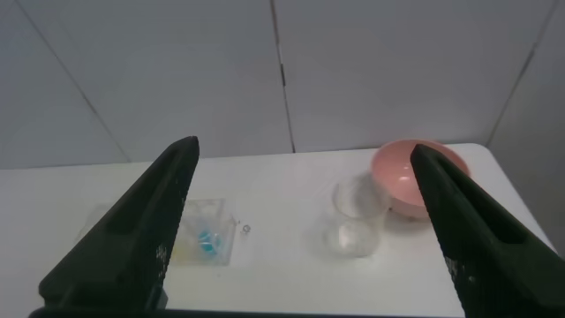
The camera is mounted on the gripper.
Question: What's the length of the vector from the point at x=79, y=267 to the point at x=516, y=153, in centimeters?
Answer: 74.9

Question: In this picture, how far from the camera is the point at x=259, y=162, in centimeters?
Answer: 63.0

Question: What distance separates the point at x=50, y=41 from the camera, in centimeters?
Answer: 48.5

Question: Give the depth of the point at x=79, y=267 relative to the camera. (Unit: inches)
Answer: 2.6

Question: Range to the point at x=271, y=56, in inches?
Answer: 18.9

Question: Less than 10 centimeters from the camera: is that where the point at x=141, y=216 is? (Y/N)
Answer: Y

